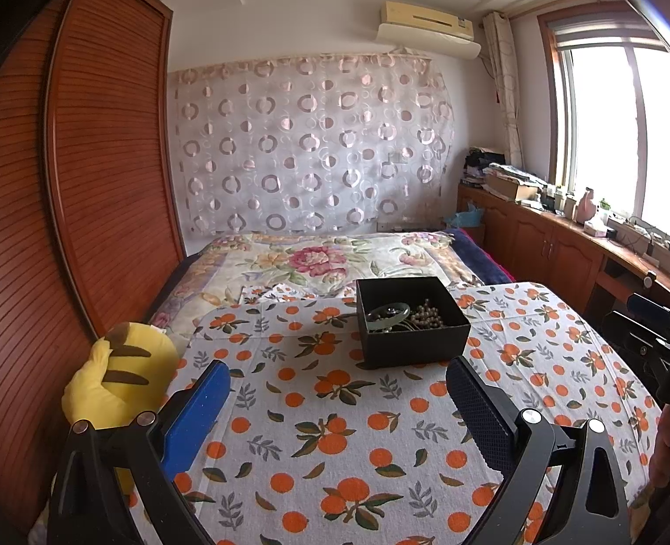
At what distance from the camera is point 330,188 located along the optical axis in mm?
2120

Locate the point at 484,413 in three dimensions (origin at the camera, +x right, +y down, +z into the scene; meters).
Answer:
(0.049, 0.046, 0.070)

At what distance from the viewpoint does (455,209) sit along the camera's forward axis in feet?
7.518

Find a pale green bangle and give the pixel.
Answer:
(388,314)

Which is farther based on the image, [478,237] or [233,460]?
[478,237]

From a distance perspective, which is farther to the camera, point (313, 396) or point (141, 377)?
point (141, 377)

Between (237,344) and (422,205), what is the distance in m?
2.166

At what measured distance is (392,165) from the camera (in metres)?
2.066

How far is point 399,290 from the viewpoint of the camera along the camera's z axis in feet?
1.325

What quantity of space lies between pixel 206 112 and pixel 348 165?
1.260m

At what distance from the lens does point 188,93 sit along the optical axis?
5.255 ft

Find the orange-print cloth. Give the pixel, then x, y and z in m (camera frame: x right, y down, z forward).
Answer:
(339, 425), at (0.004, 0.154, 0.243)

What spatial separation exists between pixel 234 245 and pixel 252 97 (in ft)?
4.202

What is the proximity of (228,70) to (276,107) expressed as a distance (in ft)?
1.836

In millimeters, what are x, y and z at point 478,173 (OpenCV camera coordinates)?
(1205, -846, 1938)

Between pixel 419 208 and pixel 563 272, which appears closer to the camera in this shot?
pixel 563 272

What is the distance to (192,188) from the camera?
6.450ft

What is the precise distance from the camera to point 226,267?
3.713 feet

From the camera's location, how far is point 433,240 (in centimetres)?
147.4
